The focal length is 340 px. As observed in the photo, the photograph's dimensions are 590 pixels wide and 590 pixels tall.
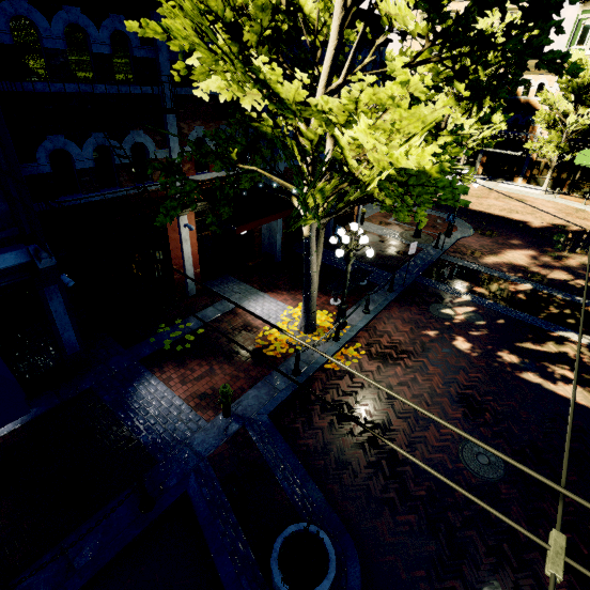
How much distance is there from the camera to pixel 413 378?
9950mm

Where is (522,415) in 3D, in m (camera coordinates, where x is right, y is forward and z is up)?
(5.99, 9.03, -3.15)

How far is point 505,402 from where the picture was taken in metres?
9.37

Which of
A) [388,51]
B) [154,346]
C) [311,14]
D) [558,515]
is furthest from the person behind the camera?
[388,51]

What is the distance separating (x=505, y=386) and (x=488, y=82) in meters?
12.4

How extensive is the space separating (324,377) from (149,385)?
470 centimetres

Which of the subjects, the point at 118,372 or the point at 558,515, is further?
the point at 118,372

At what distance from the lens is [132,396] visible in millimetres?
8845

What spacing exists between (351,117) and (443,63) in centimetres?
171

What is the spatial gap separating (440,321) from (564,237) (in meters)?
14.2

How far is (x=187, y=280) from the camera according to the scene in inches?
488

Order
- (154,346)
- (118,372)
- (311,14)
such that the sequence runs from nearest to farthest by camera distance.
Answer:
(311,14)
(118,372)
(154,346)

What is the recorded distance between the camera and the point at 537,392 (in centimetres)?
971

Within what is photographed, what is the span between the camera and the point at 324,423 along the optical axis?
28.1 feet

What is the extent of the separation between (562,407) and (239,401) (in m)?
8.70

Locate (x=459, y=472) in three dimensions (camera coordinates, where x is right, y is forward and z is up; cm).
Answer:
(363, 766, -391)

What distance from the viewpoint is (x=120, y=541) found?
6.23 meters

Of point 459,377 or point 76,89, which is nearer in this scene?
point 76,89

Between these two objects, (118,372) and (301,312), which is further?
(301,312)

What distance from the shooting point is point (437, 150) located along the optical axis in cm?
603

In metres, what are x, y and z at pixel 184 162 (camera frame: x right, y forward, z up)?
(-3.47, 10.64, 4.16)

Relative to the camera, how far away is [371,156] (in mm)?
5597

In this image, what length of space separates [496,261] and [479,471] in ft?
40.4
